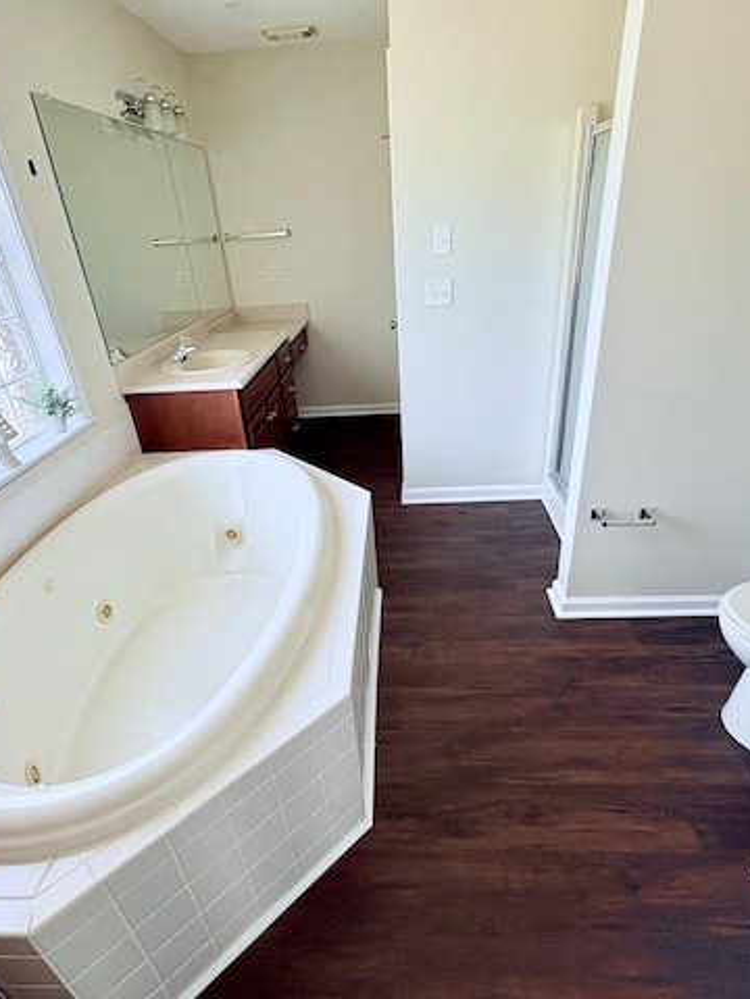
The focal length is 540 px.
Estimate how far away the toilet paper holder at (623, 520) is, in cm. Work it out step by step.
Opposite edges: (590, 518), (656, 517)
Real size ≈ 22.2 cm
Size in pixels = √((656 - 590)² + (518 - 517)²) = 66 px
Depth = focal length × real size / size in pixels = 540 × 22.2 / 66 = 181.6 cm
